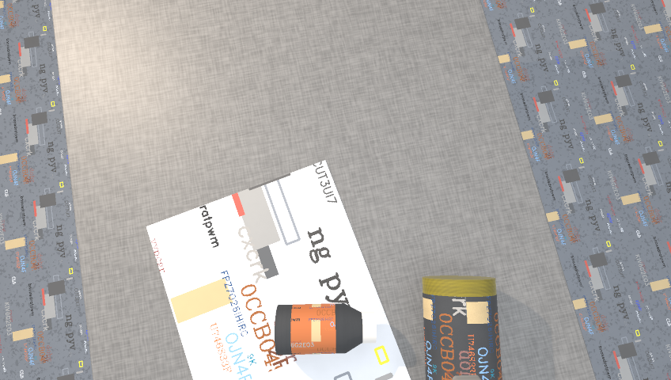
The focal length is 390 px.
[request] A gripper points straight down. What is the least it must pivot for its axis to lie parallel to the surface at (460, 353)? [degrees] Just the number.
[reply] 70
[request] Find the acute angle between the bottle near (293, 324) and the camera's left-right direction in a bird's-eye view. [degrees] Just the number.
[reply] 1
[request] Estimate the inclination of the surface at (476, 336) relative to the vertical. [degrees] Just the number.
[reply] 85
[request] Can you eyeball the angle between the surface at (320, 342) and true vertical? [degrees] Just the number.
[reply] 68
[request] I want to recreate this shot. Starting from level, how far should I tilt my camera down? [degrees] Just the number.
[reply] 81
